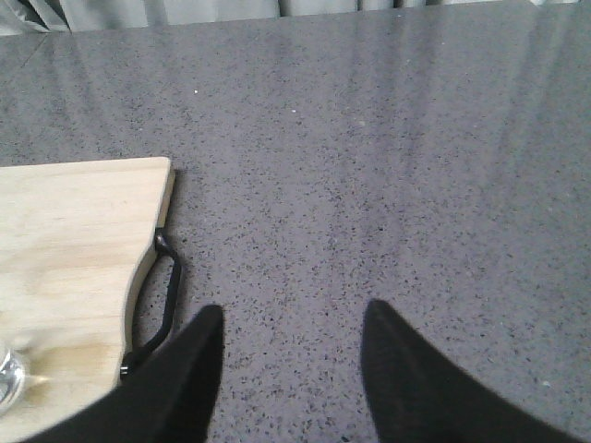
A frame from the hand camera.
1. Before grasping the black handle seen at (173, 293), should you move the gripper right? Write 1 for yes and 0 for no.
0
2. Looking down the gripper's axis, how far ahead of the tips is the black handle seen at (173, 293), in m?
0.155 m.
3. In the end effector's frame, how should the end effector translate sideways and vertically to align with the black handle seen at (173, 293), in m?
0.078 m left, then 0.080 m down.
